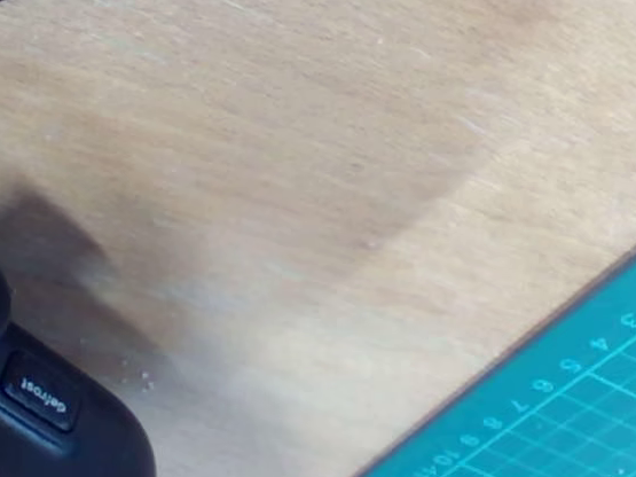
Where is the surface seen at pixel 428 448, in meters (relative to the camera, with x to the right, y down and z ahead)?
(0.045, 0.085, 0.346)

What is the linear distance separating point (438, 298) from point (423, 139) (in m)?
0.06

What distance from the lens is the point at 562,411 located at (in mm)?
322

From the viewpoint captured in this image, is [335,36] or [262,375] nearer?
[335,36]

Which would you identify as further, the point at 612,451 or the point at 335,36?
the point at 612,451

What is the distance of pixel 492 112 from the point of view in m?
0.25

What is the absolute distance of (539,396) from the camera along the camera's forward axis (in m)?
0.32

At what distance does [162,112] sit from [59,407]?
0.10m

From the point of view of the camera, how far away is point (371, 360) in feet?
1.03

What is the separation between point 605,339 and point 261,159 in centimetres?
13.3

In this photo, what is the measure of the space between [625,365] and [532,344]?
33 millimetres

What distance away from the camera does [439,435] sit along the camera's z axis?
34.0 centimetres

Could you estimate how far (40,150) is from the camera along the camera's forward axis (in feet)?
0.86

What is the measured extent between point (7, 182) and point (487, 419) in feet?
0.64

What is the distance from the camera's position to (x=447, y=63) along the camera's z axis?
9.34 inches

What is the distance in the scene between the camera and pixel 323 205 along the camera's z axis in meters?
0.27

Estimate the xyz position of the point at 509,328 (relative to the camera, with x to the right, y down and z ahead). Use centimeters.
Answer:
(6.6, 3.1, 30.1)

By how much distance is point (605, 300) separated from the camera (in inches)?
11.26

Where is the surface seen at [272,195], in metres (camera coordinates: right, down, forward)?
(-0.014, -0.014, 0.268)

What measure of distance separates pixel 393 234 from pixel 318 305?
0.04m
